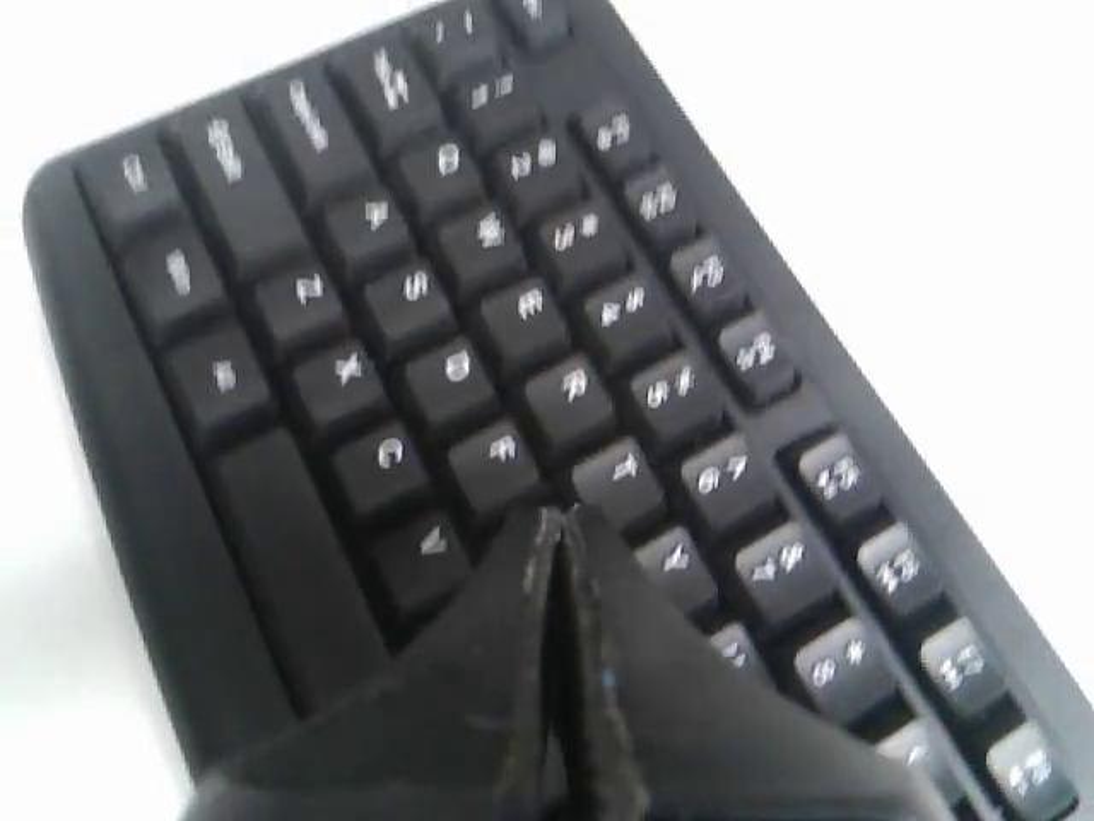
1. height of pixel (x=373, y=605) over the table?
~1.9cm
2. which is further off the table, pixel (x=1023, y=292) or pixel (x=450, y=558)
pixel (x=450, y=558)
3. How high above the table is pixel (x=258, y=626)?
~1.6cm
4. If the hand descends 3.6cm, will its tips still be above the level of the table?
yes
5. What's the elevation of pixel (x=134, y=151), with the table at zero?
~1.7cm
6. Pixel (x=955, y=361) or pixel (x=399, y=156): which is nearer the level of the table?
pixel (x=955, y=361)
